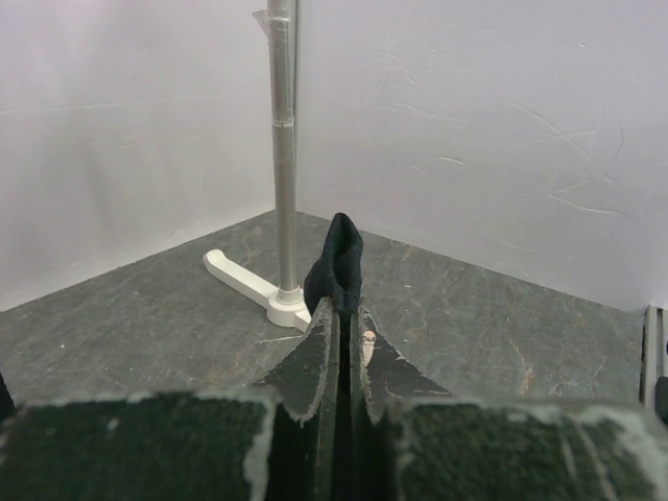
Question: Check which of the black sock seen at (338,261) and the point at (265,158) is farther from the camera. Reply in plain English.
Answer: In terms of distance to the camera, between the black sock seen at (338,261) and the point at (265,158) the larger belongs to the point at (265,158).

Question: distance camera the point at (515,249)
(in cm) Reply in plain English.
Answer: Looking through the camera, the point at (515,249) is about 78 cm away.

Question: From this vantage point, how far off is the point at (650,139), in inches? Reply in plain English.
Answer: The range from the camera to the point at (650,139) is 24 in.

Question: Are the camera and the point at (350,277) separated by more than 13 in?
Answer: Nope.

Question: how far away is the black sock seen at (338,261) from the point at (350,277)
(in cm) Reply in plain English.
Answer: Going straight from the point at (350,277) to the black sock seen at (338,261) covers 1 cm.

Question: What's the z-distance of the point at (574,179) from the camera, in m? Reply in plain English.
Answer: Seen from the camera, the point at (574,179) lies at a depth of 0.69 m.

